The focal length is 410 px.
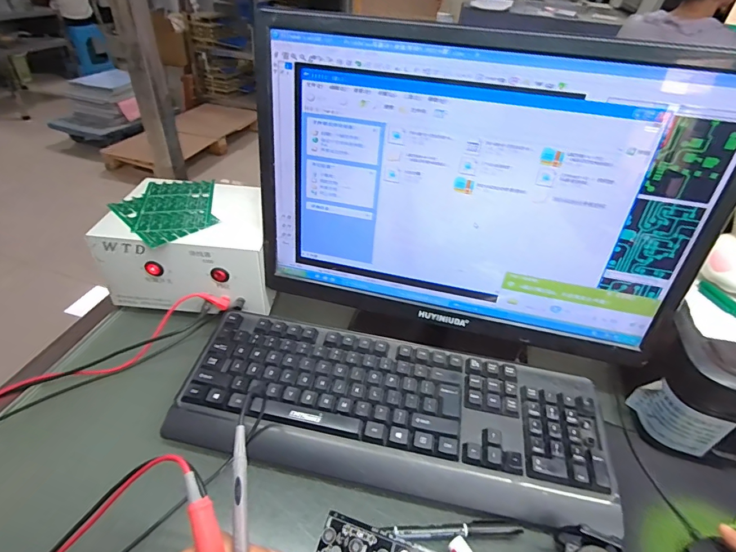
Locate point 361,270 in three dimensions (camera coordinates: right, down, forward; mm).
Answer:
(-8, -7, 470)

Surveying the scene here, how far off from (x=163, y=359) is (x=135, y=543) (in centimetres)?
20.1

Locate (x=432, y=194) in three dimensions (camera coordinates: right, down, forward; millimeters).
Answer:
(64, -81, 406)

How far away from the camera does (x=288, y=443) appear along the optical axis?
400mm

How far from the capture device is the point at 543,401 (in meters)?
0.43

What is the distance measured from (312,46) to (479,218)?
0.733 feet

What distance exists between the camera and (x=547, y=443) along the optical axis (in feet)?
1.31

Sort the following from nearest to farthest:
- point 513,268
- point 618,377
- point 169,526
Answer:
point 169,526 → point 513,268 → point 618,377

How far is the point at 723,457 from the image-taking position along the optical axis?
1.339 feet

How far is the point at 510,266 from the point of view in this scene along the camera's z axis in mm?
423

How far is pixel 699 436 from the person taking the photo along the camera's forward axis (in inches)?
15.77

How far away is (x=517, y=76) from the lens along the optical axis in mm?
342

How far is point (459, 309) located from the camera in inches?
18.02

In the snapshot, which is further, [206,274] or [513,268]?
[206,274]

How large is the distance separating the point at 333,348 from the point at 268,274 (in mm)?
121

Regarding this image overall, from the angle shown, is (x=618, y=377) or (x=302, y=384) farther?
(x=618, y=377)

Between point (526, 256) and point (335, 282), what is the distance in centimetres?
21.3

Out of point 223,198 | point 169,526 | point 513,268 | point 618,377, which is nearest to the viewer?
point 169,526

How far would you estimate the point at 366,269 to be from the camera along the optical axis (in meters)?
0.47

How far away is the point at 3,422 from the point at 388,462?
1.279ft

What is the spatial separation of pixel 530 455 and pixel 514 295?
6.18 inches

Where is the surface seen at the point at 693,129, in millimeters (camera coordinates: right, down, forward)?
(263, -119, 330)

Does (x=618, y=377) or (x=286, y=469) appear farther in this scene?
(x=618, y=377)
